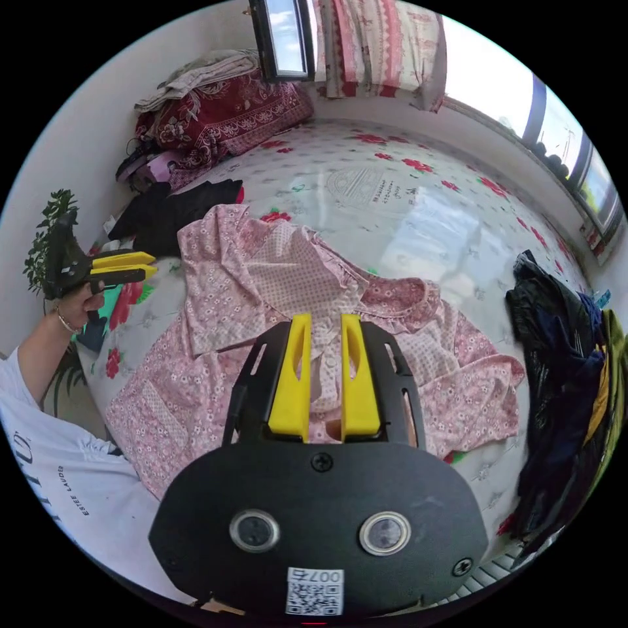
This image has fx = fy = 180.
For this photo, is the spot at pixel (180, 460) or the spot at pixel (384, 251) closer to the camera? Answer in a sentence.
Comparing how far the spot at pixel (180, 460) and the spot at pixel (384, 251) are from the camera, the nearer is the spot at pixel (180, 460).
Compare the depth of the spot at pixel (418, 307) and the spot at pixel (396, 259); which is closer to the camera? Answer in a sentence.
In this photo, of the spot at pixel (418, 307) and the spot at pixel (396, 259), the one closer to the camera is the spot at pixel (418, 307).
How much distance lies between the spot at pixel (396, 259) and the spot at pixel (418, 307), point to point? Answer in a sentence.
The direct distance between the spot at pixel (396, 259) and the spot at pixel (418, 307) works out to 128 mm.
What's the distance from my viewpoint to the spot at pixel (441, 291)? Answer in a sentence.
The spot at pixel (441, 291) sits 314 mm from the camera.
